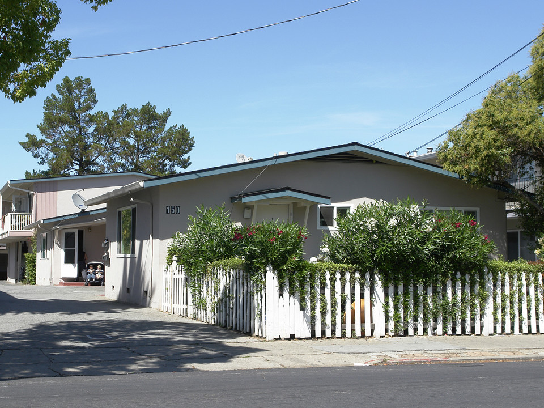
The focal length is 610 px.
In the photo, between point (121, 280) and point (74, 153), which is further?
point (74, 153)

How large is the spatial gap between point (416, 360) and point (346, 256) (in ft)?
8.94

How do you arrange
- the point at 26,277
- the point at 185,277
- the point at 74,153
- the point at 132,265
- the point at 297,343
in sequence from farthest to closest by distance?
the point at 74,153
the point at 26,277
the point at 132,265
the point at 185,277
the point at 297,343

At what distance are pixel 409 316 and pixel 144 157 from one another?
43126 millimetres

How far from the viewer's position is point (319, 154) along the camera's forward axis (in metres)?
16.4

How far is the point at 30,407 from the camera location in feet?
18.6

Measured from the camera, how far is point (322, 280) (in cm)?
1057

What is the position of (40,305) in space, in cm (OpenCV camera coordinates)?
(-588, 257, 1544)

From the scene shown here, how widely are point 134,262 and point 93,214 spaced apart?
8864 millimetres

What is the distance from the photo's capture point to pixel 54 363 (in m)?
7.96

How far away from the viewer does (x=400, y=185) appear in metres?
17.6

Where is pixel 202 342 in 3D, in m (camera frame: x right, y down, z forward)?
(-1.13, 2.25, 9.90)

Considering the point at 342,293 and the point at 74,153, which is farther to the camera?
the point at 74,153

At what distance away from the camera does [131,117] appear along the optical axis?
2056 inches

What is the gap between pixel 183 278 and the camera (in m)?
13.5

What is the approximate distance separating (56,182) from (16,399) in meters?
28.1

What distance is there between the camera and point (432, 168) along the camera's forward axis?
1702 centimetres

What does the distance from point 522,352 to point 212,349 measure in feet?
16.2

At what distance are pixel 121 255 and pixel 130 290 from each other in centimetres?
126

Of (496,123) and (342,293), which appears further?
(496,123)

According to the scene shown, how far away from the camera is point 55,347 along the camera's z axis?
9.13 meters

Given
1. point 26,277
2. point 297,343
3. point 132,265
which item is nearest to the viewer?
point 297,343

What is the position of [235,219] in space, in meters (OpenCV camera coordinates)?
(-0.95, 0.41, 15.91)
